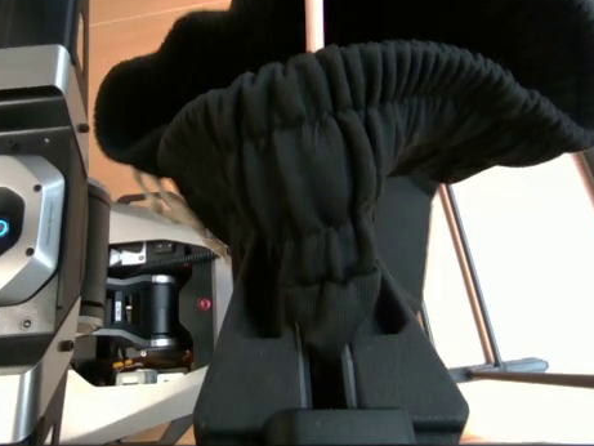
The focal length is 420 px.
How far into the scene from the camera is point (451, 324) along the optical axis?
1.158 meters

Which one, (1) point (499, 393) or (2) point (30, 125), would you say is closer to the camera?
(2) point (30, 125)

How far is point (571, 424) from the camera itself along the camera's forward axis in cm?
105.1

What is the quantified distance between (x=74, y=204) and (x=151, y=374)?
0.710 metres

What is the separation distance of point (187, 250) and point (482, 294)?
31.58 inches

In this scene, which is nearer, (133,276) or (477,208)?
(133,276)

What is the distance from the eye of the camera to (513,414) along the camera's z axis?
107.8 cm

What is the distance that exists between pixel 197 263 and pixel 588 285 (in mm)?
1021

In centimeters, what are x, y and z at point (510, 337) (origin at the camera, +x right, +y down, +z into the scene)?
(56.7, 30.4, 112.8)

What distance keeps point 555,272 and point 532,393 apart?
1.066 feet

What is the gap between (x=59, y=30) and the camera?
0.405 meters

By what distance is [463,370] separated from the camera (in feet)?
3.607

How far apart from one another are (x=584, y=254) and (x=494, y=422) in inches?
19.99

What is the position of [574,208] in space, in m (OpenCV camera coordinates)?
(0.768, -0.041, 1.186)

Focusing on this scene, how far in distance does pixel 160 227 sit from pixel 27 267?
66.8 cm

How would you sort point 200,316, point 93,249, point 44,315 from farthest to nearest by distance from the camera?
point 200,316, point 93,249, point 44,315

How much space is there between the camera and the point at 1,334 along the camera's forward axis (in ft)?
1.110

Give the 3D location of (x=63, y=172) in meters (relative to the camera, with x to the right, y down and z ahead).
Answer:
(-0.224, -0.049, 0.384)

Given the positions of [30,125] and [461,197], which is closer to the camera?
[30,125]

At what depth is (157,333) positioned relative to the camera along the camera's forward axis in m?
0.985

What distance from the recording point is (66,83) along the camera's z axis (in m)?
0.395

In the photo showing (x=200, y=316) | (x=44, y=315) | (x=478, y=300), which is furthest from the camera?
(x=478, y=300)

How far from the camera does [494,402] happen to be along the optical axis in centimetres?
109.1
